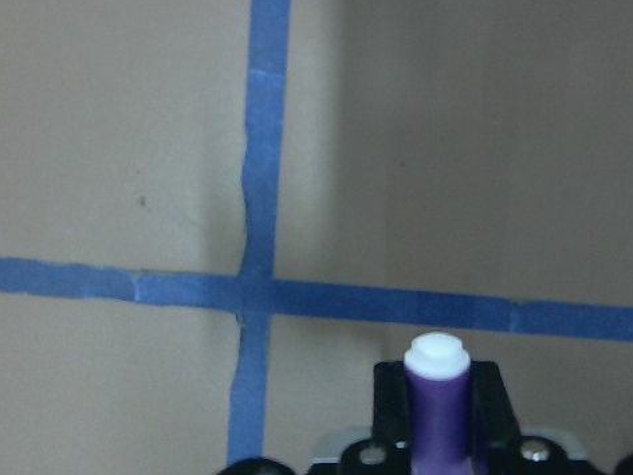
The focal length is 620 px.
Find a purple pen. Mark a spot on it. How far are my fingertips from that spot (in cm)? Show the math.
Where the fingertips would meet: pixel (435, 401), depth ≈ 16.0 cm
Purple pen: pixel (435, 360), depth ≈ 13.9 cm
Ahead = object depth - fingertip depth = 13.9 - 16.0 = -2.1 cm
Right of the fingertips ≈ -0.2 cm
Down from the fingertips ≈ -1.7 cm
Total distance = √(ahead² + right² + down²) = √((-2.1)² + (-0.2)² + (-1.7)²) = 2.7 cm
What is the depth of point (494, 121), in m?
0.16
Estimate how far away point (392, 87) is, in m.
0.16
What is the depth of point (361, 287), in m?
0.17
